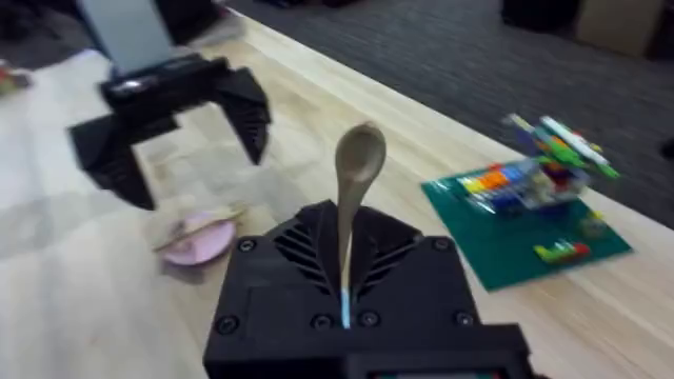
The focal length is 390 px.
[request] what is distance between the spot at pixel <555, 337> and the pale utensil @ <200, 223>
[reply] approximately 38.2 centimeters
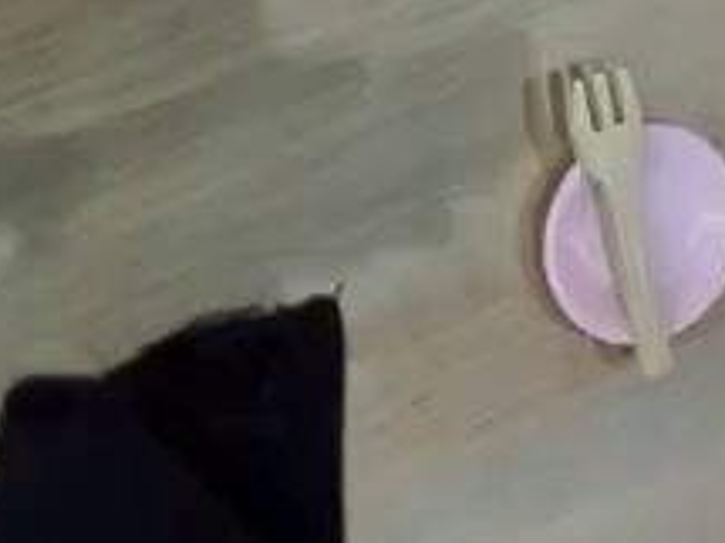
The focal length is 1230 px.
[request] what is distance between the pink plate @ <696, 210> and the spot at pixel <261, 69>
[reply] approximately 16.8 centimeters
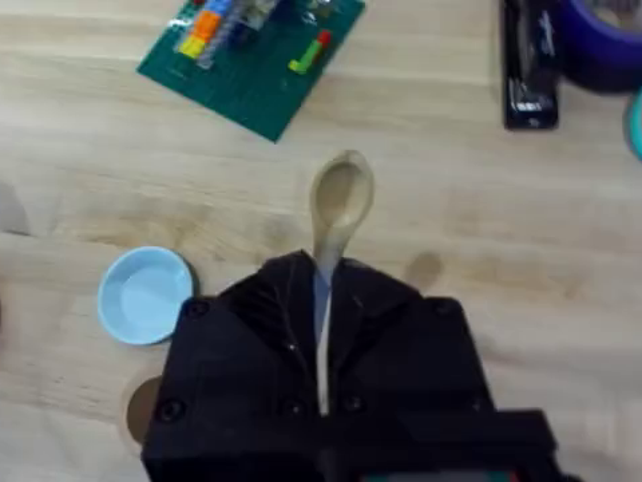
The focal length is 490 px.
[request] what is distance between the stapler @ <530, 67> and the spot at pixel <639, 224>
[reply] approximately 14.5 centimeters
